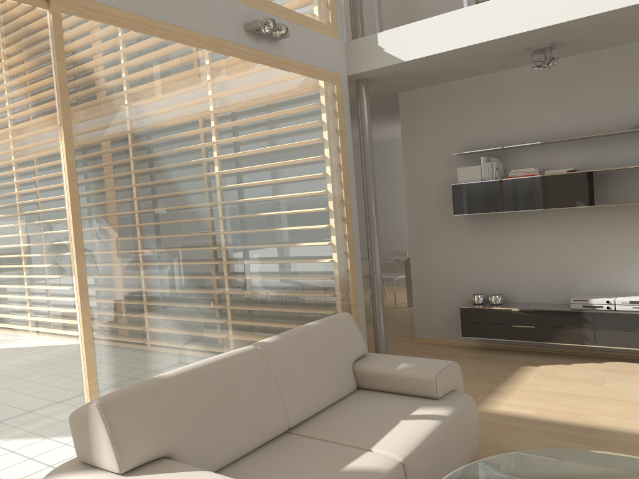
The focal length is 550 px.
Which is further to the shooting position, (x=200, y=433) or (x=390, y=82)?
(x=390, y=82)

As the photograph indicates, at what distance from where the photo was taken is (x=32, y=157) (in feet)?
8.84

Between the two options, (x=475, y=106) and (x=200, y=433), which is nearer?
(x=200, y=433)

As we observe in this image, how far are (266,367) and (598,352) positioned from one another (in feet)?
11.9

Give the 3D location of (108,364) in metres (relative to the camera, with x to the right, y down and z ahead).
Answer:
(-1.13, 0.67, 2.96)

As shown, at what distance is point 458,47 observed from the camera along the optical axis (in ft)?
14.5

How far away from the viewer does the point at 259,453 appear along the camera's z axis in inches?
97.3

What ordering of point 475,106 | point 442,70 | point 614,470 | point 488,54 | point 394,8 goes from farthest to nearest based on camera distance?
1. point 394,8
2. point 475,106
3. point 442,70
4. point 488,54
5. point 614,470

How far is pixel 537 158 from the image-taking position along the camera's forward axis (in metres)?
5.18

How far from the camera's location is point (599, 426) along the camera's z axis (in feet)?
11.4

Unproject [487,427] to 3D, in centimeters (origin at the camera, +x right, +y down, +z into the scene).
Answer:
(109, 123, 360)

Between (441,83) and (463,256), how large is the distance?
5.85 ft

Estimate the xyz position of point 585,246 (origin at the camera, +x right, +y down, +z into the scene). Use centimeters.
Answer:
(241, 6, 500)

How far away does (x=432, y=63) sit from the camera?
481cm

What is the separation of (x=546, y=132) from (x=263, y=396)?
12.6 feet

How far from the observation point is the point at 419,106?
19.1 ft

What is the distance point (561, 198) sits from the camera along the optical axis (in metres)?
4.81

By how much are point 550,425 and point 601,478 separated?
150cm

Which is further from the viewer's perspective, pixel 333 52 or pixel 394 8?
pixel 394 8

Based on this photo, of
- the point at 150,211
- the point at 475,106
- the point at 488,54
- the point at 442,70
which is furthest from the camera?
the point at 475,106

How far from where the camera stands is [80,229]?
286 cm

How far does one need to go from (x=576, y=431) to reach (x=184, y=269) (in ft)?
8.63

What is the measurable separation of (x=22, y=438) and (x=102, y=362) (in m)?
0.50
